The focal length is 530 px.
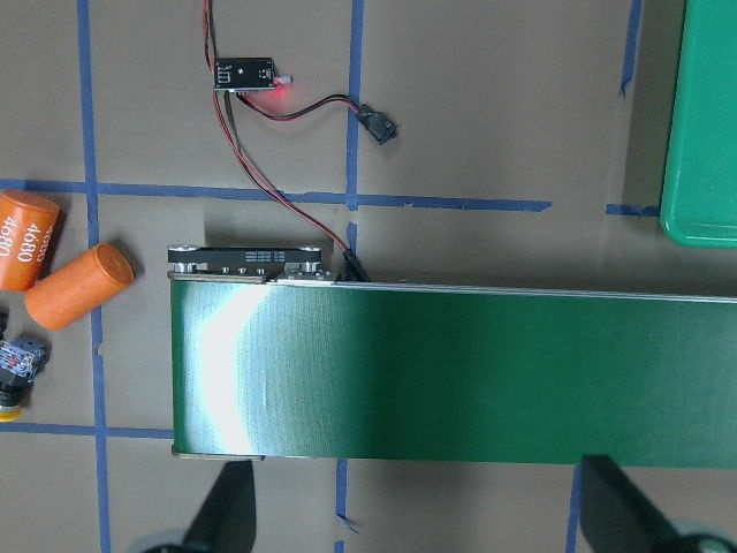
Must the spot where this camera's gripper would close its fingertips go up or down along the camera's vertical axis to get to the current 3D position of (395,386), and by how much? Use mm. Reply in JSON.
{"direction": "down", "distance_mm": 33}

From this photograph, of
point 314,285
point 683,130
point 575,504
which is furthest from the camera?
point 575,504

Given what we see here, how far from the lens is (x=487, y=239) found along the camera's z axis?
50.1 centimetres

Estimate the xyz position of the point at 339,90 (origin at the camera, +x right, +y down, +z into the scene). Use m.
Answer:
(-0.029, -0.168, 0.478)

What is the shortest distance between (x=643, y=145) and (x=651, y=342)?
18.1 cm

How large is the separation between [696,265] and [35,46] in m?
0.64

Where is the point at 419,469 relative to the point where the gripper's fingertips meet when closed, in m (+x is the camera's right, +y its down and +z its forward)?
(0.036, 0.135, 0.377)

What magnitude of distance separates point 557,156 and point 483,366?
0.21 m

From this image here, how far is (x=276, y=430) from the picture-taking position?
1.481 ft

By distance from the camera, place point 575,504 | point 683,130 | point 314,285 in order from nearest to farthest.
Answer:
point 314,285
point 683,130
point 575,504

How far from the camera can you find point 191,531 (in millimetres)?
113

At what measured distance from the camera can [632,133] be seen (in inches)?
19.12

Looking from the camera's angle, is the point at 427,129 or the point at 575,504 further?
the point at 575,504

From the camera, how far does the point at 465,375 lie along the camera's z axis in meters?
0.45

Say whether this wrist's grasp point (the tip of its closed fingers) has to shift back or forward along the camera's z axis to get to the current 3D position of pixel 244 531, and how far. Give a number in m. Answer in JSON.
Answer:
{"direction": "back", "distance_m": 0.025}

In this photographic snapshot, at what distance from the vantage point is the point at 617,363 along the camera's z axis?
0.45 m

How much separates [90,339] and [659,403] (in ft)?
1.71

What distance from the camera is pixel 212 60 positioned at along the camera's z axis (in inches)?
18.60

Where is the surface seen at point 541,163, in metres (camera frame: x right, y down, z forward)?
(0.156, -0.106, 0.490)

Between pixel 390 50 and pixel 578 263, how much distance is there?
0.856 ft

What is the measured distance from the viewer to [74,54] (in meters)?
0.47

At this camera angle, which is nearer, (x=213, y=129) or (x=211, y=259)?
(x=211, y=259)

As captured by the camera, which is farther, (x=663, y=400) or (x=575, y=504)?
(x=575, y=504)

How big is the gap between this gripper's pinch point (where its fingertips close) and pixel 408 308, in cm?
27.8

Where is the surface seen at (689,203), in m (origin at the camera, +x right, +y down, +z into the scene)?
(0.293, -0.070, 0.493)

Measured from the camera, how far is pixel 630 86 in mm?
479

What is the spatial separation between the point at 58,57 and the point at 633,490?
54.5cm
